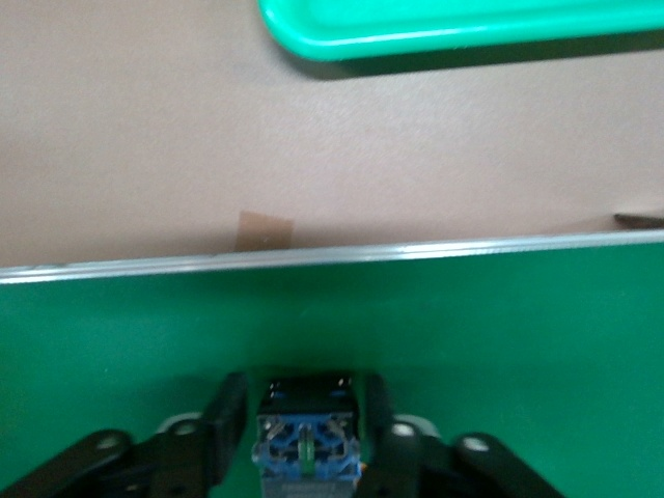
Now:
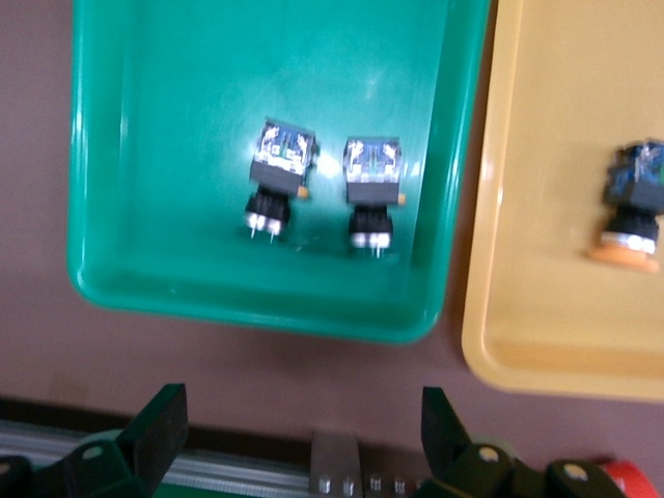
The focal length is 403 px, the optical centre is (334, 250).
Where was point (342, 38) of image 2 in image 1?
out of view
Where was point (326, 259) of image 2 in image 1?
out of view
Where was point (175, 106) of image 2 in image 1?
out of view
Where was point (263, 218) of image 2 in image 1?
out of view
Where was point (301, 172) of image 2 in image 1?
out of view
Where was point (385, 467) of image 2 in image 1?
out of view
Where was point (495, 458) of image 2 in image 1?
on the gripper
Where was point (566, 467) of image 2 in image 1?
on the gripper
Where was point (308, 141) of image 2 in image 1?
out of view
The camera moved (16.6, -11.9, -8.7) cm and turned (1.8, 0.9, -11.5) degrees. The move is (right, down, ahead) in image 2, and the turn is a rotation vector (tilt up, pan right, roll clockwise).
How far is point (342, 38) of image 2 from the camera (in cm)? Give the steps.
Match in image 1: out of view, so can't triangulate
Estimated depth ≈ 26.5 cm
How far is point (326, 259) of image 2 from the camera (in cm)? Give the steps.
Match in image 1: out of view, so can't triangulate
Estimated depth ≈ 28.6 cm
